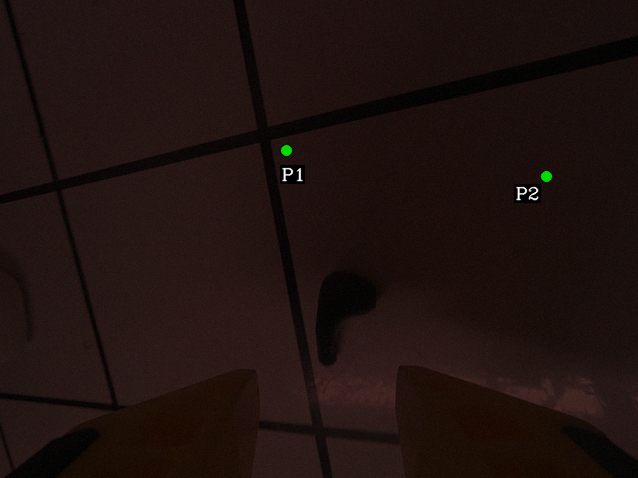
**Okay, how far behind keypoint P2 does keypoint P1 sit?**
0.024 metres.

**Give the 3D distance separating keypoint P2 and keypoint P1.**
0.070 metres.

